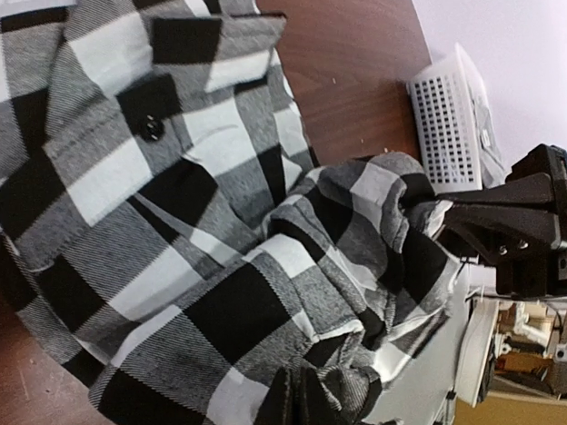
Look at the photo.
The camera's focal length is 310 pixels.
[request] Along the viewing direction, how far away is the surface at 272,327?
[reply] 144 millimeters
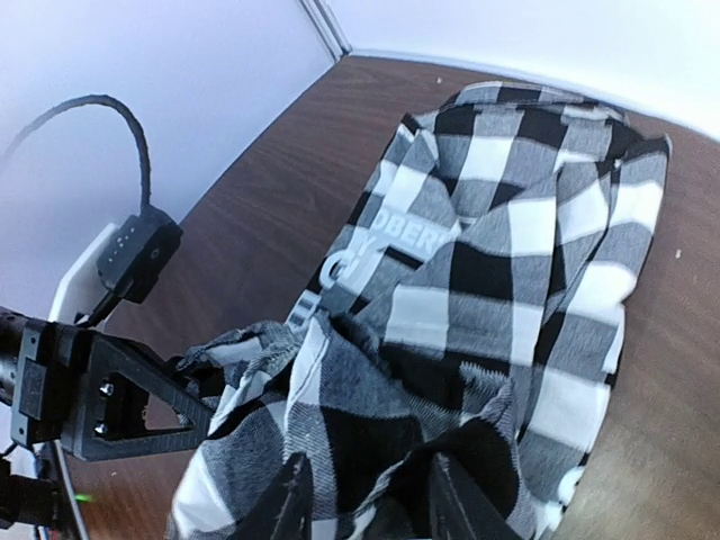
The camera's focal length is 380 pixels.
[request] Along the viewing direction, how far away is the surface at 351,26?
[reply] 509 millimeters
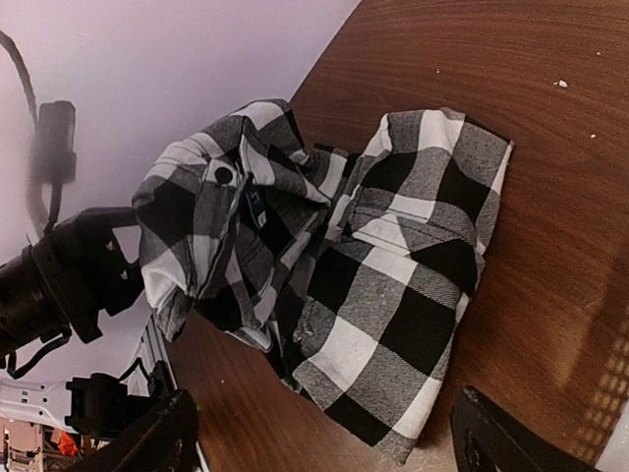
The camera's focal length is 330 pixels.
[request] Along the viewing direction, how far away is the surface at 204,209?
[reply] 190 millimeters
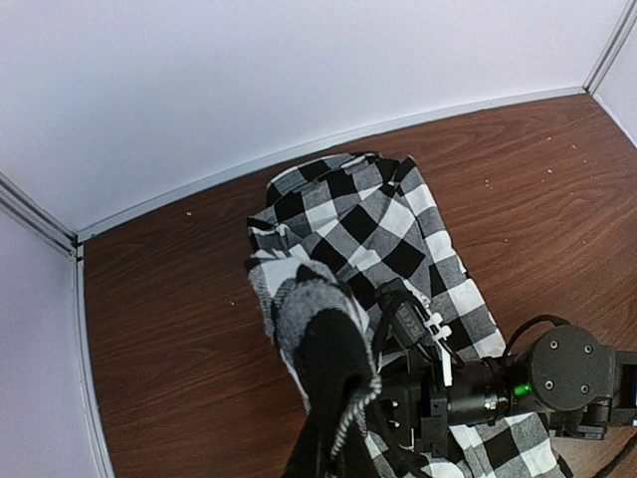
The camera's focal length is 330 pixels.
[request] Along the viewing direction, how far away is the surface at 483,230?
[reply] 430 millimeters
